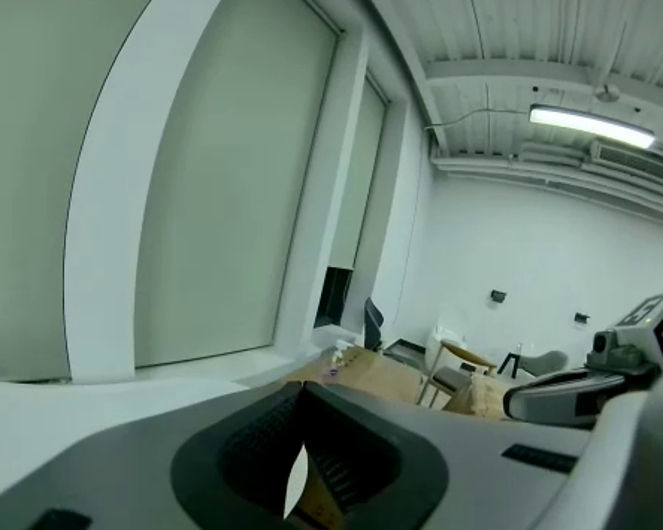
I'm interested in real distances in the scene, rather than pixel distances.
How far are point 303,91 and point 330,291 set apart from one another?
64.51 inches

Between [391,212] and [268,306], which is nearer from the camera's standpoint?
[268,306]

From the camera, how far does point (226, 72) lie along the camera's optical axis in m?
0.75

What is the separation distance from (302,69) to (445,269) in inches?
112.53

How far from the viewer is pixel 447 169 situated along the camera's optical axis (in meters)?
2.90

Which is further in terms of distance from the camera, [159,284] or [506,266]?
[506,266]

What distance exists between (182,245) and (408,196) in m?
2.14

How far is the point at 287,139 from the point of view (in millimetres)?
1115

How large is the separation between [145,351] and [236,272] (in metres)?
0.55

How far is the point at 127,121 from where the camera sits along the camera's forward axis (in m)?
0.41

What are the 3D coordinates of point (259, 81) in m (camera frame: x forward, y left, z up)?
(0.888, 0.322, 0.901)

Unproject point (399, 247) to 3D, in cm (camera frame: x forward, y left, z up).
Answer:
(232.8, -70.3, 18.5)

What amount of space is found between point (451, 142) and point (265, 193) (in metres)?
3.06

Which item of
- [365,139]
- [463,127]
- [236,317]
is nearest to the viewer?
[236,317]

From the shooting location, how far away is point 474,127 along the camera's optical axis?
7.855 feet

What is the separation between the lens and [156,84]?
439 mm

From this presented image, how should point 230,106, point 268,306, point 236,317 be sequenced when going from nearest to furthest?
1. point 230,106
2. point 236,317
3. point 268,306

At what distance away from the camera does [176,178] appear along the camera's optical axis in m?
0.71

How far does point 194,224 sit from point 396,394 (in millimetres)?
1146

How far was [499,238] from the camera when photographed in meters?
2.72

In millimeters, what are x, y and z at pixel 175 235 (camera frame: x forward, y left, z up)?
(754, 606, 122)

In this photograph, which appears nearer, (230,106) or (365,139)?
(230,106)

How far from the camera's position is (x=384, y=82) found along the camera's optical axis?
1.72 meters
